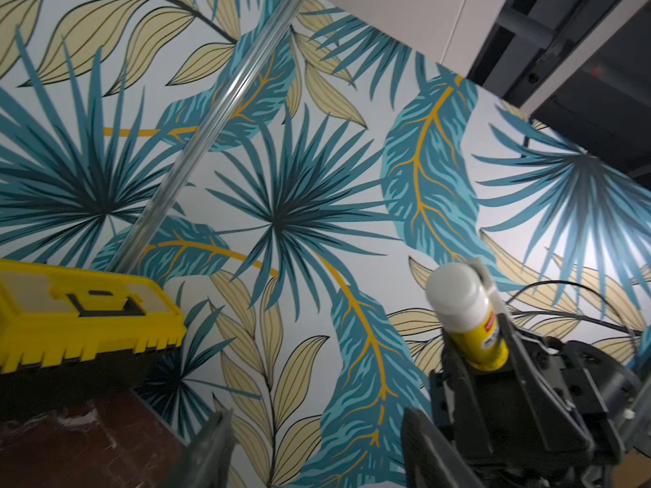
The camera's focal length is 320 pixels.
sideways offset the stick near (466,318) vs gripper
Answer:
6.9 cm to the right
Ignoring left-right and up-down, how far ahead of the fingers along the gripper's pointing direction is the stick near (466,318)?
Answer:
Around 5.2 cm
